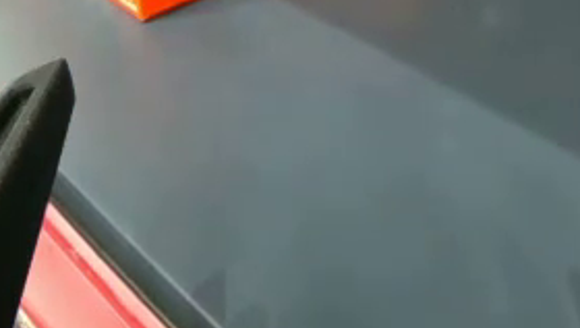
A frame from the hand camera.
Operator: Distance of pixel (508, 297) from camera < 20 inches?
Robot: yes
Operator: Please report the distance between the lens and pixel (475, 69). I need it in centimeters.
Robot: 27.9 centimeters
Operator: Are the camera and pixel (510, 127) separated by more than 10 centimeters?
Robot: yes
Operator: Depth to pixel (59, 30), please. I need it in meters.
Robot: 0.298 meters
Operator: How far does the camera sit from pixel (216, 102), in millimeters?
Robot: 265 millimeters
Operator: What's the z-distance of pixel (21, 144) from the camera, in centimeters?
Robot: 9.8 centimeters
